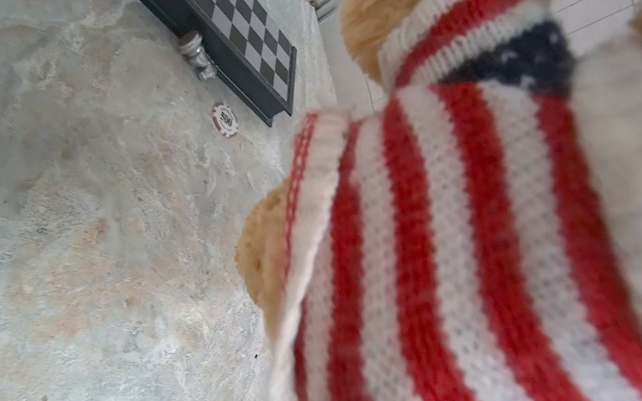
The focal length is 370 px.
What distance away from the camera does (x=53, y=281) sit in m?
0.24

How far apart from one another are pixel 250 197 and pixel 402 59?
36.8 centimetres

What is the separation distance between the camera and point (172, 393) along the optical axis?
11.61 inches

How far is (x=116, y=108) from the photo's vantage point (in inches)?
12.80

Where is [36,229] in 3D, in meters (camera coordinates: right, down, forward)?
(-0.204, 0.019, 0.237)

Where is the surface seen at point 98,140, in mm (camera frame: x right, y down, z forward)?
(-193, -48, 301)

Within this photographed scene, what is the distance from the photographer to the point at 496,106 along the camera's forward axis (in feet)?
0.31

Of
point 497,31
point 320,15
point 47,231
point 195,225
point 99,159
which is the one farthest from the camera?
point 320,15

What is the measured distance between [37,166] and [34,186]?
0.049 ft

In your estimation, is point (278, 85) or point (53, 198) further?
point (278, 85)

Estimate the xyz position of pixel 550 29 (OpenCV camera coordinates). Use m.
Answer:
(0.053, -0.037, 0.103)

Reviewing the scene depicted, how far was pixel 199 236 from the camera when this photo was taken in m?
0.37

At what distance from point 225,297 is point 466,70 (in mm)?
335

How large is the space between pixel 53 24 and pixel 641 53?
0.37 meters

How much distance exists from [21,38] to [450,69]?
0.32m

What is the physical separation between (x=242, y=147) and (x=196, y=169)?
0.307 ft

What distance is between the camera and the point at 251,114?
1.687 ft

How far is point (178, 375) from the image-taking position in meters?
0.30

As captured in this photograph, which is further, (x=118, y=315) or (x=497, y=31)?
(x=118, y=315)

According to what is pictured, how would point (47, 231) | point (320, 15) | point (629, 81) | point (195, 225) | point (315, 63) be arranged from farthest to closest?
point (320, 15) → point (315, 63) → point (195, 225) → point (47, 231) → point (629, 81)

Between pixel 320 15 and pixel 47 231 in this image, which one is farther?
pixel 320 15

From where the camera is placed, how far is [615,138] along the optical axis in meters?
0.08

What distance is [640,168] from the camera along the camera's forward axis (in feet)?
0.24
